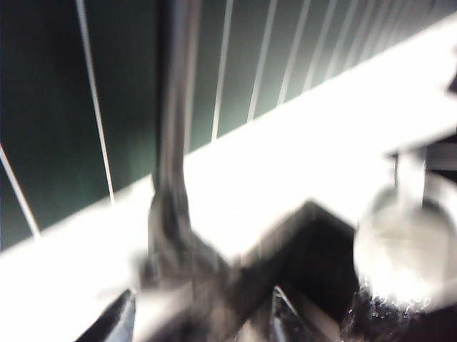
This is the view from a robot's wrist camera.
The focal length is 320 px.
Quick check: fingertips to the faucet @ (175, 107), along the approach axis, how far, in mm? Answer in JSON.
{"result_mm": 158}
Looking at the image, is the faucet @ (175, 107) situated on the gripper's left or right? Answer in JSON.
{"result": "left"}
